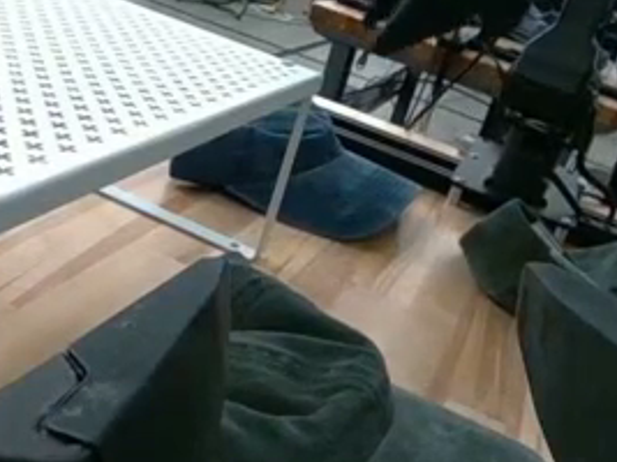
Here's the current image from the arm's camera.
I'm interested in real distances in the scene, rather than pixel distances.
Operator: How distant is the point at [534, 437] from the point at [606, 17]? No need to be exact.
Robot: roughly 42cm
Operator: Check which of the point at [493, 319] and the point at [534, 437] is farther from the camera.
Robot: the point at [493, 319]
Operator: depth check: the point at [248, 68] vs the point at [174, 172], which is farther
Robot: the point at [174, 172]
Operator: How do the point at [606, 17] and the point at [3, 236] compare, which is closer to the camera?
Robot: the point at [3, 236]
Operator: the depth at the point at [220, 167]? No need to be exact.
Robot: roughly 62cm
